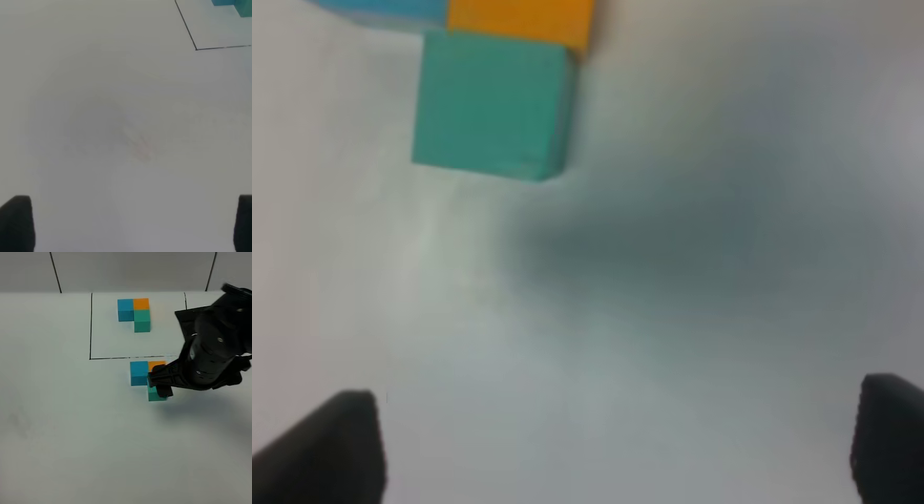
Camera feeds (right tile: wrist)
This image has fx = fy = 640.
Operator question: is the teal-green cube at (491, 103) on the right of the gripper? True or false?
false

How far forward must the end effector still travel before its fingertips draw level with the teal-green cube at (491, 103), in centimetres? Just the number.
8.2

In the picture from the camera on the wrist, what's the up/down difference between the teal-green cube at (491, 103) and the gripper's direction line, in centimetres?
up: 4.3

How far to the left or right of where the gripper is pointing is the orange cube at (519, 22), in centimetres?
left: 1.9

